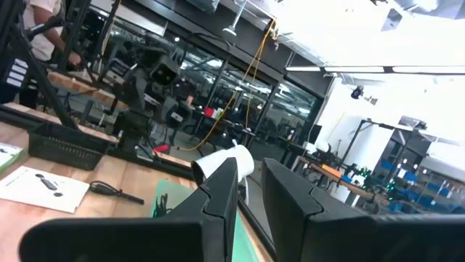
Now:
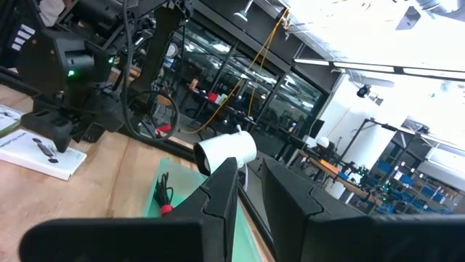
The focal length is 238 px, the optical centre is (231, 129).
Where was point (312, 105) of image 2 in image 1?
[308, 111]
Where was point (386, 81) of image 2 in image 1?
[378, 81]
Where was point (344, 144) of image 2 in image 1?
[344, 147]
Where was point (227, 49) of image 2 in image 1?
[219, 63]
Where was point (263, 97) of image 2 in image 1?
[259, 107]
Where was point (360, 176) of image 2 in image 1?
[363, 177]
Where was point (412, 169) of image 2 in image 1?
[415, 166]
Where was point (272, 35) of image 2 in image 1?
[262, 46]
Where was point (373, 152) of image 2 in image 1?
[373, 152]
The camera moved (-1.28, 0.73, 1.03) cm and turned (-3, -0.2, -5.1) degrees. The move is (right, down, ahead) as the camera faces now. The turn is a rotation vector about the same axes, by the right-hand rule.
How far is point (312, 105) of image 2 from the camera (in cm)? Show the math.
In image 1: (308, 111)
Lens distortion: small
Corrected for the turn = (308, 111) rotated by (3, 0.2, 5.1) degrees = (311, 105)
Disparity in x = 311 - 312 = -1 px, too small to triangulate
Estimated depth: about 487.8 cm
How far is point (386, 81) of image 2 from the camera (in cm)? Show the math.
In image 1: (378, 81)
Lens distortion: small
Corrected for the turn = (378, 81) rotated by (3, 0.2, 5.1) degrees = (385, 81)
Disparity in x = 385 - 386 = -1 px, too small to triangulate
Estimated depth: about 432.6 cm
